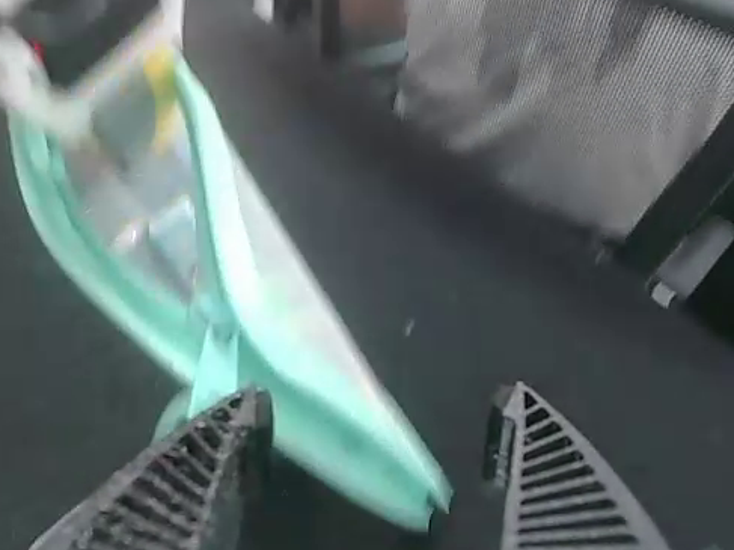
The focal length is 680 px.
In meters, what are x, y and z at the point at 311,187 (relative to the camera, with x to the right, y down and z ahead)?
(-0.037, -0.057, 0.448)

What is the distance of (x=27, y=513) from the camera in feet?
0.841

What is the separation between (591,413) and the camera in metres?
0.377

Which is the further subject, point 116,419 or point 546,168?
point 546,168

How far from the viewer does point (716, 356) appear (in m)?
0.440

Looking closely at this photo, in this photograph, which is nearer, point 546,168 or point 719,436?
point 719,436

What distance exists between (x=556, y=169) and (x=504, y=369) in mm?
322

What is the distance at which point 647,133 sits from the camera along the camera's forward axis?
0.574 meters

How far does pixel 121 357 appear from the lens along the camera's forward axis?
316mm

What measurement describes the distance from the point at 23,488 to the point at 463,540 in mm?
186

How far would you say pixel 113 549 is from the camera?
8.7 centimetres

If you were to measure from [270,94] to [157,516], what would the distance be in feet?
1.488

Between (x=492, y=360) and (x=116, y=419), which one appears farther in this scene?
(x=492, y=360)

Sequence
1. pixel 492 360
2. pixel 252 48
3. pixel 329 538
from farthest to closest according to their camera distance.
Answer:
pixel 252 48 → pixel 492 360 → pixel 329 538

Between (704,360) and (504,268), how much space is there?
0.133 metres

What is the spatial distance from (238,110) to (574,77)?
0.941 feet

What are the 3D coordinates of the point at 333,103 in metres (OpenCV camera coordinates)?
(-0.026, -0.132, 0.528)

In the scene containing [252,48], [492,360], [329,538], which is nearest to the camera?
[329,538]

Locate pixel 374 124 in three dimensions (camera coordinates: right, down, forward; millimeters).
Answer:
(5, -114, 523)

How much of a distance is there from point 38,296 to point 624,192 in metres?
0.491

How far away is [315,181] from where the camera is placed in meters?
0.453

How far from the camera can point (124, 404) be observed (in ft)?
0.983

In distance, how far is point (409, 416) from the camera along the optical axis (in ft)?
1.118
